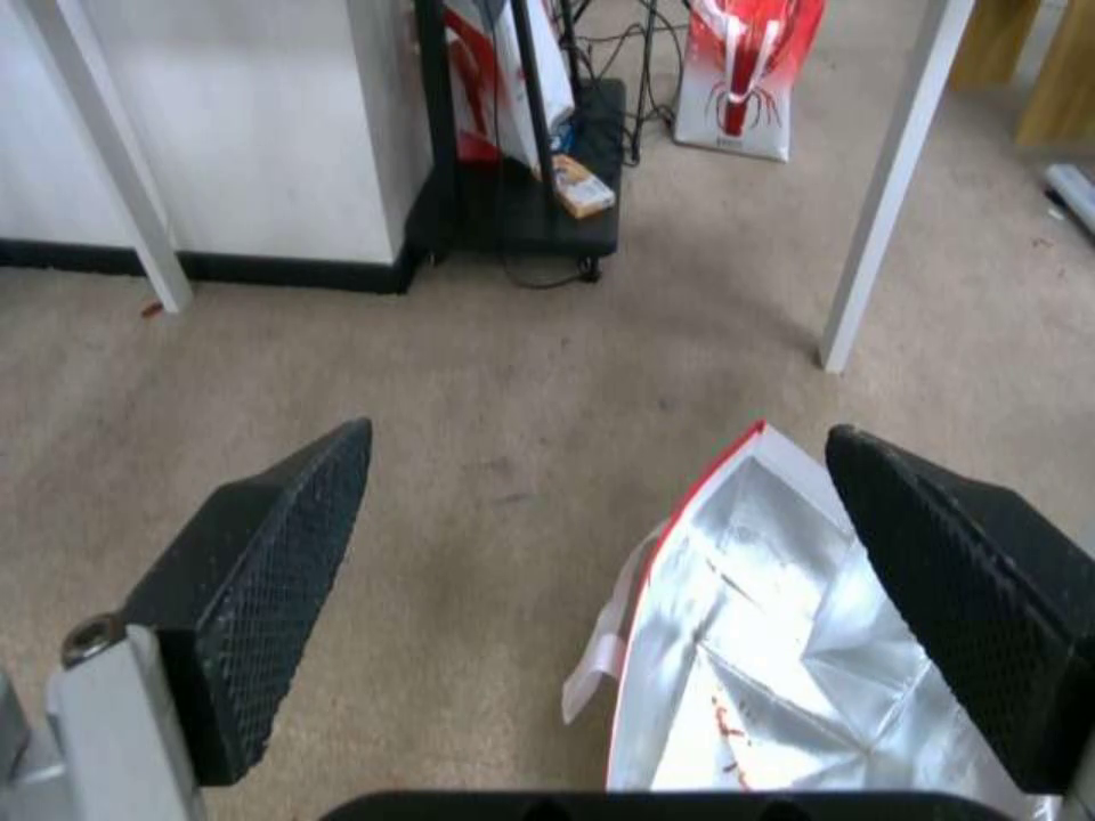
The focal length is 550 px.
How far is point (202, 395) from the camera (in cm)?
92.9
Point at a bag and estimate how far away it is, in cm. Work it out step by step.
Location: (747, 43)
Edge pixels: (686, 59), (794, 79)
Size in the image = √((794 − 686)² + (79 − 59)²) = 110 px
Physical size ≈ 26.0 cm
Distance from the camera = focal length × physical size ÷ size in the image = 550 × 26.0 ÷ 110 = 130.0 cm
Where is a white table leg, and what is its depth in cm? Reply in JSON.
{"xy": [857, 289], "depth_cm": 85.9}
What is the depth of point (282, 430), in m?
0.878
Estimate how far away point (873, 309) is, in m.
1.051
